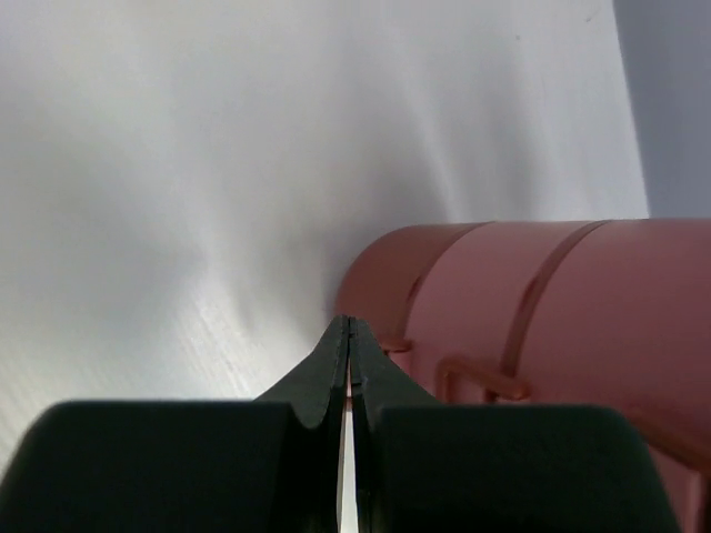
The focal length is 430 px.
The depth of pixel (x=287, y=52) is 27.1 centimeters.
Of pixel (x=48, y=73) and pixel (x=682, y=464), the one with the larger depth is pixel (x=48, y=73).
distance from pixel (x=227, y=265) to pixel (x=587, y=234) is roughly 19.4 centimeters
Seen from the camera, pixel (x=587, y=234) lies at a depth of 17.1 centimeters.
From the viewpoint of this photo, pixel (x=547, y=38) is 39.3 centimeters away.
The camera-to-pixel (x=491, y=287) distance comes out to 17.8 centimeters.
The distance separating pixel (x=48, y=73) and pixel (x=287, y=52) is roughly 13.0 centimeters.
